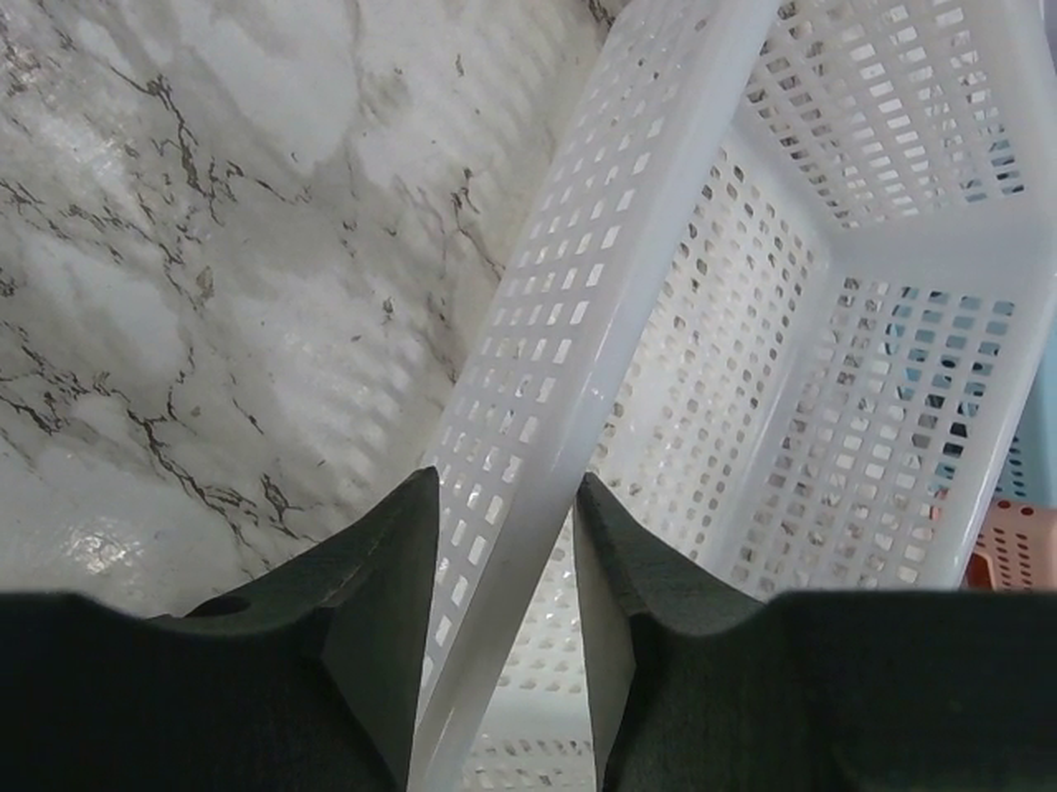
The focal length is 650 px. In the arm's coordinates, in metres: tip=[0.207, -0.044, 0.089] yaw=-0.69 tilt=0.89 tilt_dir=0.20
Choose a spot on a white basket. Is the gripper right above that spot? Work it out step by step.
White basket: pixel (828, 378)
Going straight down, the gripper lands at: (504, 485)
Offset right in the image ≈ 0.256 m
Offset up in the image ≈ -0.015 m (measured in the arm's xy plane; from this camera angle, the point appears above the landing spot)
Image right, in the arm's axes = (cos(yaw), sin(yaw)) = (cos(-0.69), sin(-0.69)) = (0.771, -0.637)
Image up, in the arm's axes = (-sin(yaw), cos(yaw)) = (0.637, 0.771)
Move = offset right · image right + offset up · image up = 0.256 · (0.771, -0.637) + (-0.015) · (0.637, 0.771) = (0.188, -0.175) m
Goal = tip + move = (0.207, -0.044) + (0.188, -0.175) = (0.395, -0.219) m
Distance to move = √(0.188² + (-0.175)²) = 0.257 m
Lined up (within 0.02 m)? 0.257 ≥ 0.02, so no
